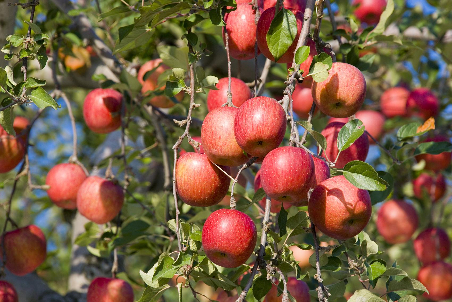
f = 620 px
<question>Across, is the green leaf at (281, 33) bigger than 2.7 inches? Reply YES or NO.</question>
<answer>NO</answer>
<question>From end to end, how long is the green leaf at (281, 33), in inches?</question>
<answer>approximately 2.9 inches</answer>
<question>Camera-to-green leaf at (281, 33) range, in inches?</question>
<answer>approximately 34.0 inches</answer>
